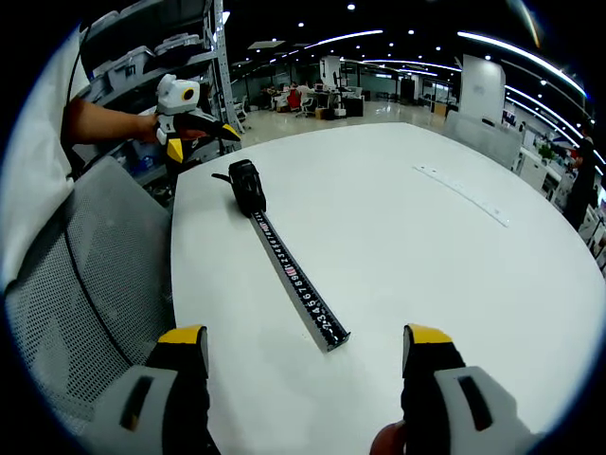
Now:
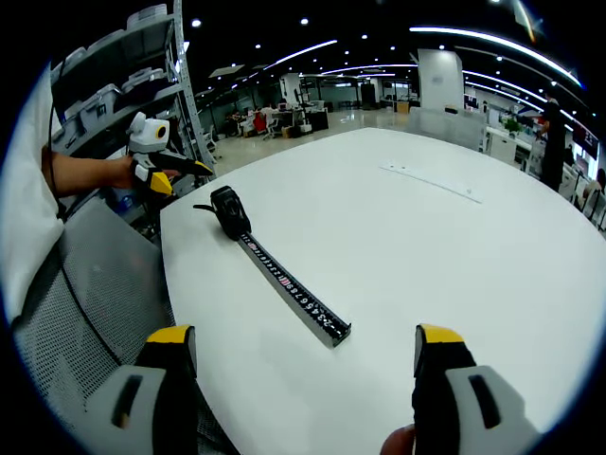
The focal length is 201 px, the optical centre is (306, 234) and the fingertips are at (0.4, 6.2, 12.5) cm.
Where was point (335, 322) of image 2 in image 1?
[335, 326]
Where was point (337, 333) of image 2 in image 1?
[334, 338]
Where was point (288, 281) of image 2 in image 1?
[294, 271]
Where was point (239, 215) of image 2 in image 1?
[255, 192]
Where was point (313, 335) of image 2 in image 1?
[310, 335]
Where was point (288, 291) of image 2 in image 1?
[292, 283]
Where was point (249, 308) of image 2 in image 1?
[249, 293]
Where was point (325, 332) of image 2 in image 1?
[321, 335]
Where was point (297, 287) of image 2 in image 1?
[302, 280]
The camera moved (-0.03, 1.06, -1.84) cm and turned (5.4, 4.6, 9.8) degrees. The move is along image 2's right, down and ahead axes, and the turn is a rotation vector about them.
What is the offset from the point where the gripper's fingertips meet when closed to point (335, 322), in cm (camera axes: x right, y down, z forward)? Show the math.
In image 1: (335, 326)
Lens distortion: small
Without the rotation = (335, 326) rotated by (-5.4, -4.6, -9.8) degrees = (337, 343)
Shift in y = 343 − 322 = 21 px
Pixels from centre = 343 − 234 = 109 px
Depth = (focal length × move down − pixels from centre × move ahead) / shift = (201 × 1.06 − 109 × (-1.84)) / 21 = (213.06 − (-200.56)) / 21 = 413.62 / 21 = 19.7 cm
Right of the camera ≈ 3.1 cm
Down from the camera ≈ 9.3 cm
Offset = (right, down, depth) − fingertips = (3.1, 9.3, 19.7) − (0.4, 6.2, 12.5) = (2.7, 3.1, 7.2) cm
Would the fingertips close on that exact spot? no
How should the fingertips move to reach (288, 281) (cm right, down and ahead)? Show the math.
In image 1: (294, 271)
Lens distortion: small
Without the rotation = (294, 271) rotated by (-5.4, -4.6, -9.8) degrees = (286, 294)
Shift in y = 294 − 281 = 13 px
Pixels from centre = 294 − 234 = 60 px
Depth = (focal length × move down − pixels from centre × move ahead) / shift = (201 × 1.06 − 60 × (-1.84)) / 13 = (213.06 − (-110.4)) / 13 = 323.46 / 13 = 24.9 cm
Right of the camera = (x − centre x) × depth / focal length = (288 − 306) × 24.9 / 201 = -2.2 cm
Down from the camera = (y − centre y) × depth / focal length = (281 − 234) × 24.9 / 201 = 5.8 cm
Offset = (right, down, depth) − fingertips = (-2.2, 5.8, 24.9) − (0.4, 6.2, 12.5) = (-2.6, -0.4, 12.4) cm
Would the fingertips close on that exact spot? no
